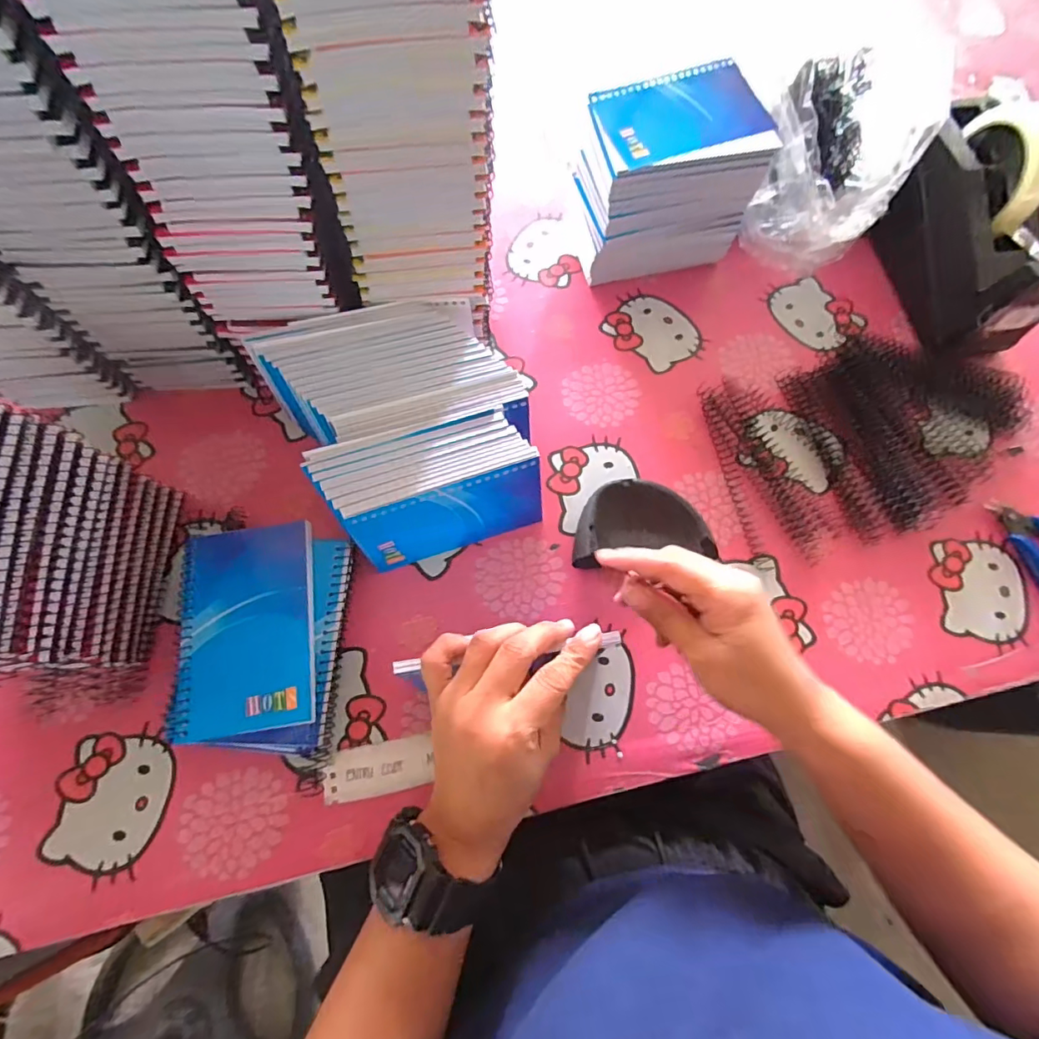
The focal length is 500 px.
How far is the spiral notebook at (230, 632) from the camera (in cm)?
32.3
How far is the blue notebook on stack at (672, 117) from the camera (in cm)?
39.1
